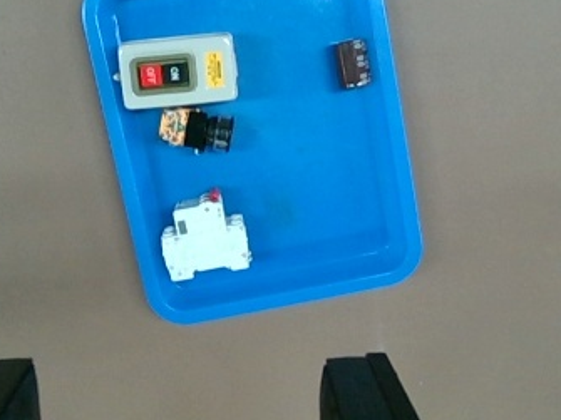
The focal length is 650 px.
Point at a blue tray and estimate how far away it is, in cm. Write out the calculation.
Position in the image: (334, 173)
Opposite edges: (113, 156), (400, 98)
Size in the image = √((400 − 113)² + (156 − 98)²) = 293 px
Actual size ≈ 26.5 cm
Depth = focal length × actual size / size in the image = 650 × 26.5 / 293 = 58.8 cm
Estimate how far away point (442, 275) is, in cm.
64.1
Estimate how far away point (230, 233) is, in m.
0.598
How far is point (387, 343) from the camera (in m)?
0.654
